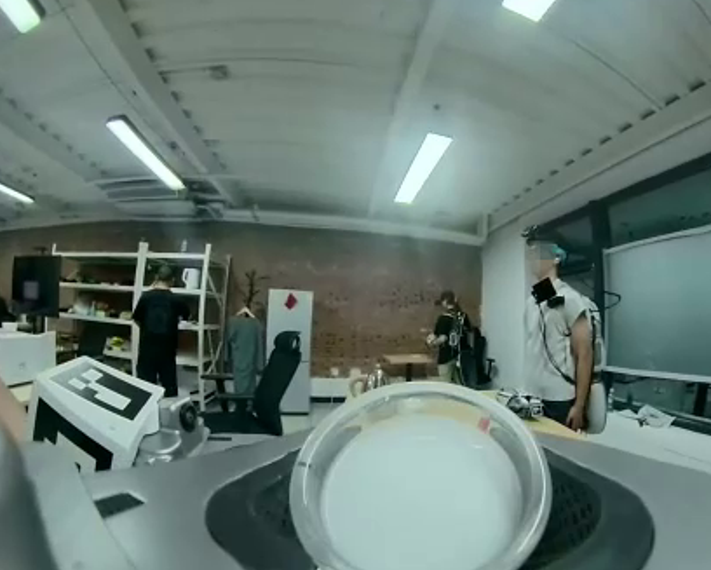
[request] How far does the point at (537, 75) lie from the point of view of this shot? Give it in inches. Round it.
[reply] approximately 49 in
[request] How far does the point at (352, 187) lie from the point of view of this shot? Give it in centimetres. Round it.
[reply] approximately 336 cm
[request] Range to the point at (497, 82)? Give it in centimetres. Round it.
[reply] approximately 141 cm
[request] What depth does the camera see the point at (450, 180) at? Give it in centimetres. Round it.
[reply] approximately 288 cm
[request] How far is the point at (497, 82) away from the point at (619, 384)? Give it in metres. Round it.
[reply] approximately 2.86 m
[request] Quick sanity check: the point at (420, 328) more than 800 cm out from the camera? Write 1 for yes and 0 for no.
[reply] 0
